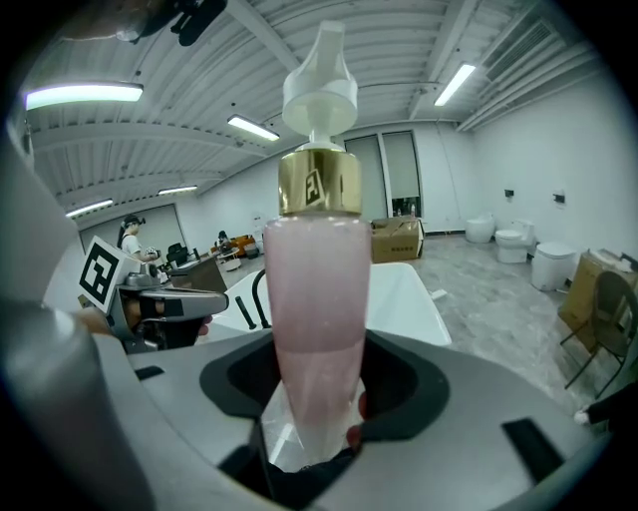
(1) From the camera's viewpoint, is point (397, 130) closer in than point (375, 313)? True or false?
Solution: False.
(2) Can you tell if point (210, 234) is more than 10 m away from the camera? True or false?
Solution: False.
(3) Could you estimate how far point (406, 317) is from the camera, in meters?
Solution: Around 0.85 m.
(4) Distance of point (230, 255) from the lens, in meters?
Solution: Around 3.60 m.
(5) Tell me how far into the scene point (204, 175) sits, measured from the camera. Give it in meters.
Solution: Around 3.47 m.
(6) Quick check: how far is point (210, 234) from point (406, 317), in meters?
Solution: Around 6.77 m.
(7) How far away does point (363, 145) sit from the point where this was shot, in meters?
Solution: Around 3.14 m.
